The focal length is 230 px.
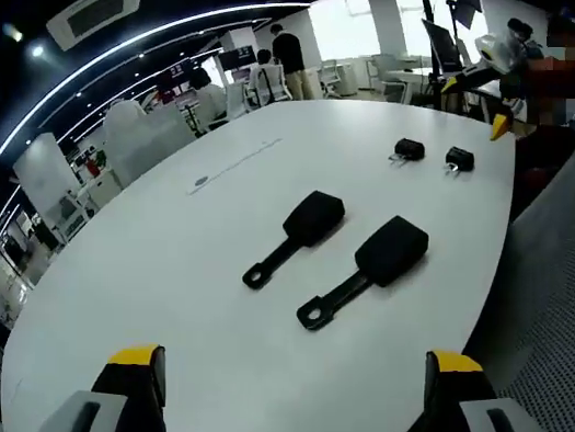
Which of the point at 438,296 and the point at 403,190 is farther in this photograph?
the point at 403,190

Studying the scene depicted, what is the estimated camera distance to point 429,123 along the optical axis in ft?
1.427

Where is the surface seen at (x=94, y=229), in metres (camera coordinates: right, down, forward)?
(-0.692, 0.026, 0.625)

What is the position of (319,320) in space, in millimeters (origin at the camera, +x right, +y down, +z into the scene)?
(29, 94, 194)

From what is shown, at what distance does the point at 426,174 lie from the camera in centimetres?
30.7

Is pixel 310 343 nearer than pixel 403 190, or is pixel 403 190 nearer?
pixel 310 343

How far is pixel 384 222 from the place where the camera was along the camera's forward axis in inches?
10.46

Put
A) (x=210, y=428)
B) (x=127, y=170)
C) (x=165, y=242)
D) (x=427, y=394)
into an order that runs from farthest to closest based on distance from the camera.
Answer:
(x=127, y=170) → (x=165, y=242) → (x=210, y=428) → (x=427, y=394)

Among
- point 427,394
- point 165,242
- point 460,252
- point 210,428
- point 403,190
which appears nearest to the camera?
point 427,394

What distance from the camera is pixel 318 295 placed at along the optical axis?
0.216 m

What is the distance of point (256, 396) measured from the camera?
0.521ft

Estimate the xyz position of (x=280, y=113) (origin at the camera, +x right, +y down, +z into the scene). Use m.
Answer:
(-0.024, -0.355, 0.753)

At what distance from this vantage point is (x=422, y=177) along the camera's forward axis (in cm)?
30.5

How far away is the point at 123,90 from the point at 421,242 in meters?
5.282

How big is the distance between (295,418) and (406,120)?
1.927 ft

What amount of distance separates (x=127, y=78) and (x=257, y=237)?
5.179 meters

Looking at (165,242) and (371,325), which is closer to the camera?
(371,325)

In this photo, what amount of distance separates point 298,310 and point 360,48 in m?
4.297

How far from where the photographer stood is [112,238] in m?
0.499

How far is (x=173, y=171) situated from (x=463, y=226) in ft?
2.423

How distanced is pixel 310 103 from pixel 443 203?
0.639 metres

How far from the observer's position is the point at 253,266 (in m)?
0.266

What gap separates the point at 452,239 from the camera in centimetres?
21.4
